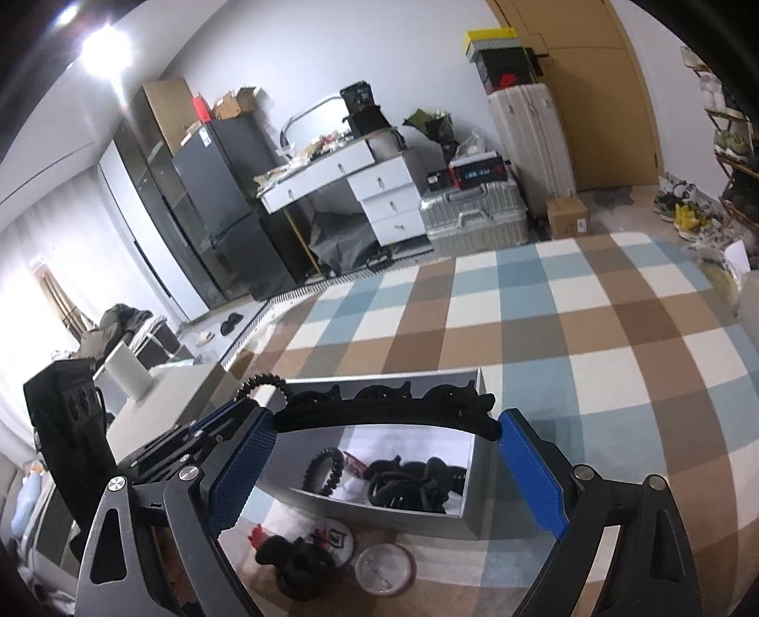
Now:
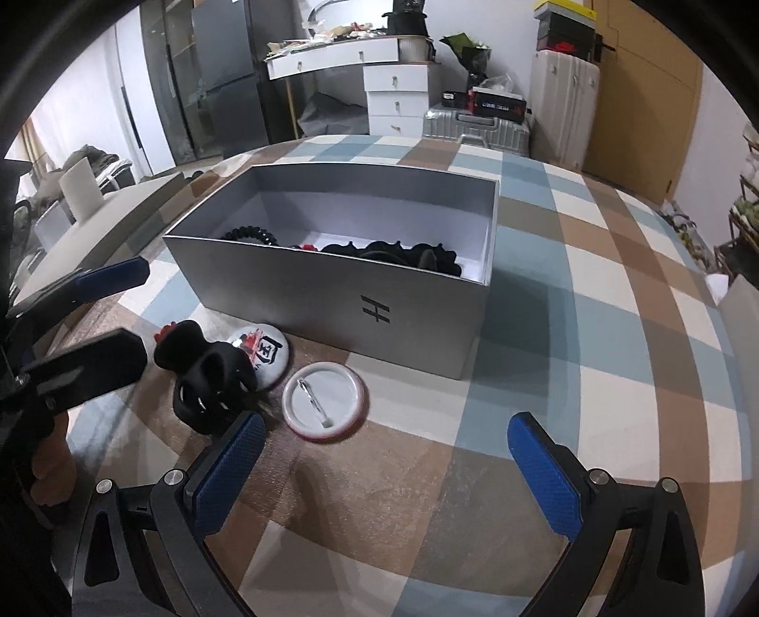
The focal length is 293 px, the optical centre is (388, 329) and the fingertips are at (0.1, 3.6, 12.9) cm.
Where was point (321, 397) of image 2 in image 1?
[381, 568]
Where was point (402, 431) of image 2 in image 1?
[442, 582]
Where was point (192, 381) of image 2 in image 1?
[289, 573]
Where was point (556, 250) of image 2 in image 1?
[560, 369]
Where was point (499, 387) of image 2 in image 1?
[511, 538]
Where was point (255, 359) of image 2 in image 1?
[330, 547]
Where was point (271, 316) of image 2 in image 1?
[333, 515]
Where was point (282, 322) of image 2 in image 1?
[342, 519]
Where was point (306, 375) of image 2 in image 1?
[368, 553]
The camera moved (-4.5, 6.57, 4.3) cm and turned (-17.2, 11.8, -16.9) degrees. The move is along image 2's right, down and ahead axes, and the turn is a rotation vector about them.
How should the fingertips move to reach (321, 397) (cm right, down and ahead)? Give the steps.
Same point in image 1: (381, 568)
Lens distortion: too large to triangulate
Depth ≈ 13.7 cm
Right of the camera ≈ -3.3 cm
Down from the camera ≈ 3.3 cm
Offset = (right, down, depth) - fingertips = (-3.3, 3.3, 13.7) - (0.1, 3.6, 12.9) = (-3.4, -0.3, 0.8) cm
Between the fingers? maybe
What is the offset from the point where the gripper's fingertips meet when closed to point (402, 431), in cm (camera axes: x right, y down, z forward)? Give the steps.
Same point in image 1: (442, 582)
Lens distortion: significant, but it mostly cancels in the depth
With the camera's turn undone = (442, 582) rotated by (17.2, -11.8, 16.9) degrees = (326, 455)
Disparity in x = 326 - 402 = -76 px
Pixels from centre = 326 - 388 = -62 px
Depth = (focal length × move right - pixels from centre × move ahead) / disparity = (293 × (-4.5) - (-62) × 4.3) / (-76) = (-1318.5 - (-266.6)) / (-76) = -1051.9 / (-76) = 13.8 cm
Right of the camera ≈ 0.7 cm
Down from the camera ≈ 5.0 cm
Offset = (right, down, depth) - fingertips = (0.7, 5.0, 13.8) - (0.1, 3.6, 12.9) = (0.6, 1.4, 0.9) cm
Between the fingers? maybe
